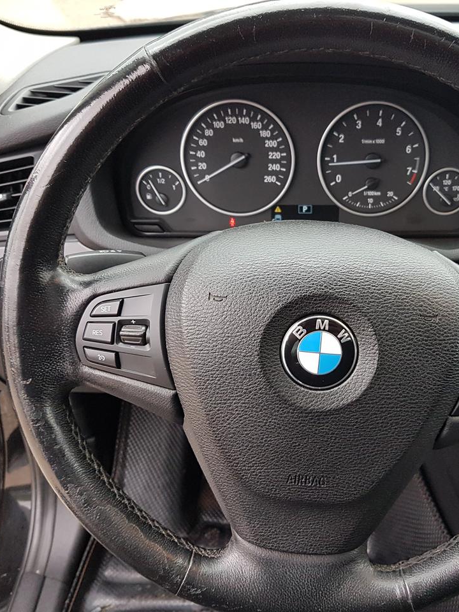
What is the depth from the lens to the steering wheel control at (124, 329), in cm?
37.6
